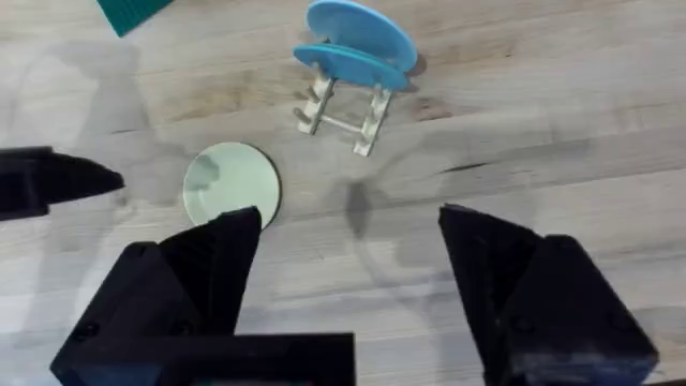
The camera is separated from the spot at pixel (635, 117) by 16 inches.
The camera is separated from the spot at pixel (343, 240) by 18 inches.
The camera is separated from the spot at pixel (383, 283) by 17 inches.
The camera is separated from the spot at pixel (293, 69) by 18 inches.
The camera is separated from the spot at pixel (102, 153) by 19 inches.
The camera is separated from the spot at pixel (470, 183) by 17 inches.
